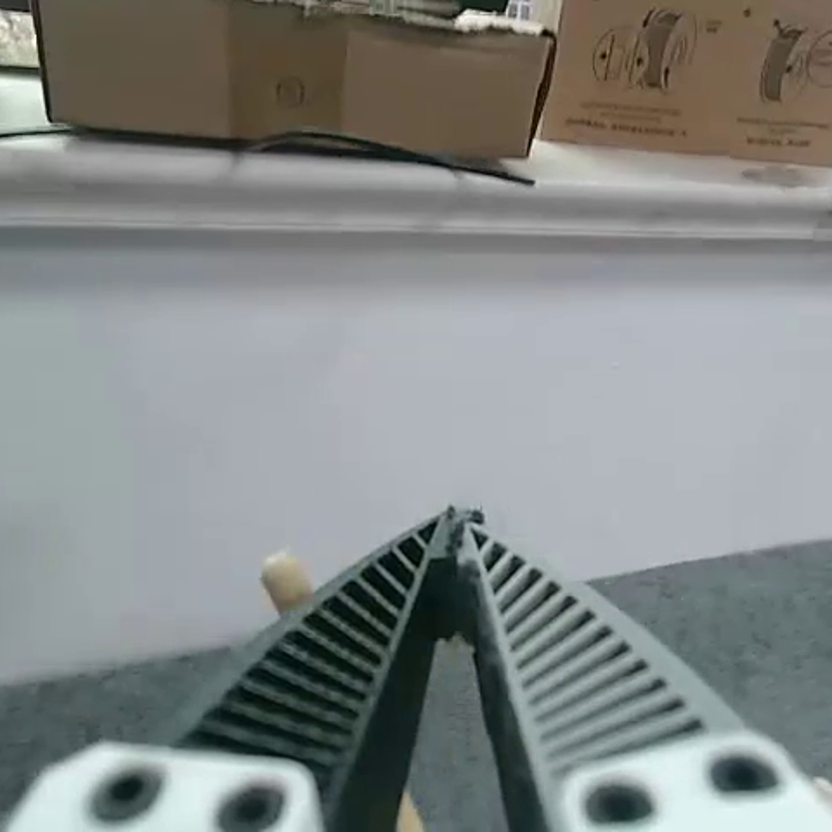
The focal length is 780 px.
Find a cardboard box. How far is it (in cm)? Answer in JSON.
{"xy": [177, 68], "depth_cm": 27.9}
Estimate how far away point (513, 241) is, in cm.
38.0
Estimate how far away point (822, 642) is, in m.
0.492
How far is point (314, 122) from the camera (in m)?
0.299
